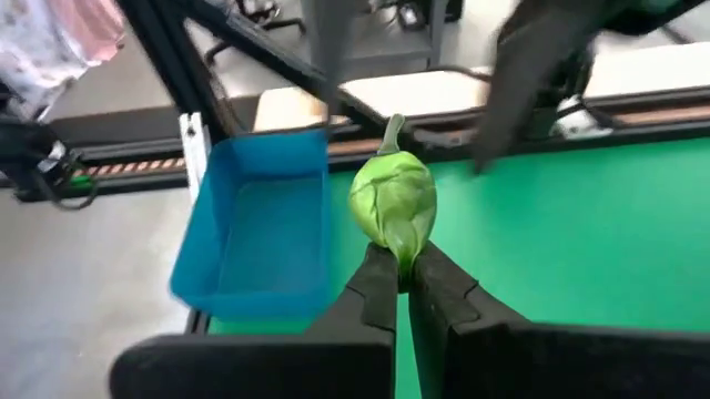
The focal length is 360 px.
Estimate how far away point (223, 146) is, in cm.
38.7
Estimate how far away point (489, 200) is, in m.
0.394
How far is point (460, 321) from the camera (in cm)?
6.1
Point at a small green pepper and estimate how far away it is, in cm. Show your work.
Location: (391, 202)
Edge pixels: (355, 219), (434, 181)
Size in pixels = sqrt((434 - 355)**2 + (219 - 181)**2) = 88 px
Actual size ~ 2.5 cm
Depth = focal length * actual size / size in pixels = 360 * 2.5 / 88 = 10.2 cm
